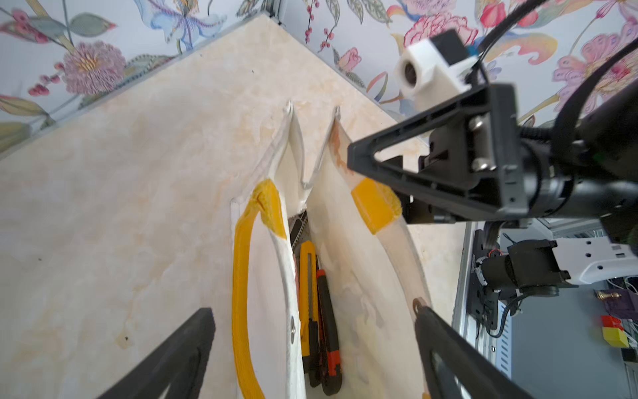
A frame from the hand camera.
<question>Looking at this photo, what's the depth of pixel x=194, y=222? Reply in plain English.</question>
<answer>33.5 cm, roughly.</answer>
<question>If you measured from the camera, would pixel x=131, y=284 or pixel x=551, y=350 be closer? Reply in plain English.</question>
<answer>Closer: pixel x=131, y=284</answer>
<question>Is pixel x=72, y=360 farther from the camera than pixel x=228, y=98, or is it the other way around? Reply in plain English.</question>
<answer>Pixel x=228, y=98 is further away.</answer>
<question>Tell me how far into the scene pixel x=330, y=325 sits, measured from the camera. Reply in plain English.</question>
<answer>Close to 30.6 cm.</answer>
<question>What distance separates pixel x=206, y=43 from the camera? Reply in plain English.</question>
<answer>The camera is 48.3 cm from pixel x=206, y=43.</answer>
